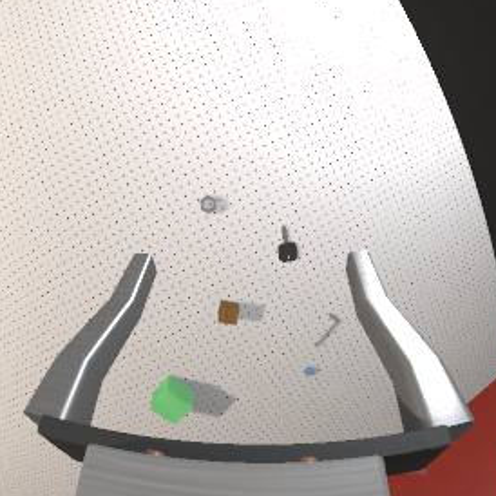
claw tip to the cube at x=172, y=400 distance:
36.5cm
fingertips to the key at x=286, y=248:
31.2cm
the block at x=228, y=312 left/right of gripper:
left
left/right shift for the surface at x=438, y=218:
right by 26.3cm
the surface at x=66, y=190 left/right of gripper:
left
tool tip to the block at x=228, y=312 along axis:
17.9cm
